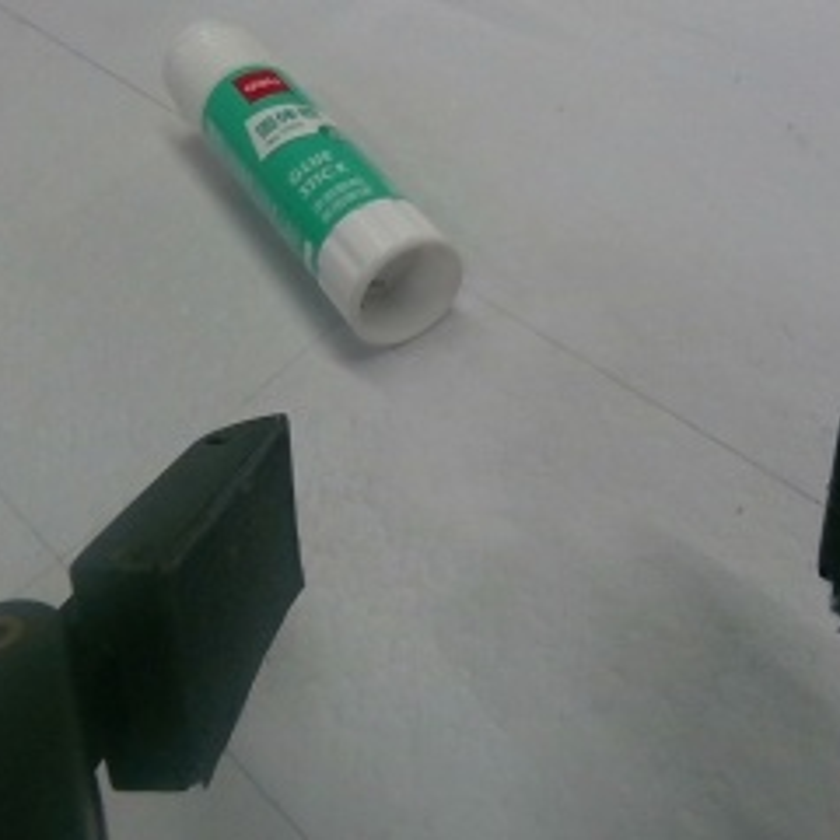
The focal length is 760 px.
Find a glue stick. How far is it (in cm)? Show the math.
Position in the image: (376, 253)
Edge pixels: (268, 215), (347, 140)
Size in the image = √((347 − 268)² + (215 − 140)²) = 109 px
Actual size ≈ 2.2 cm
Distance from the camera = focal length × actual size ÷ size in the image = 760 × 2.2 ÷ 109 = 15.3 cm
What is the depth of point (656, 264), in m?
0.167
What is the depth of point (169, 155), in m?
0.197
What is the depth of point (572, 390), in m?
0.151
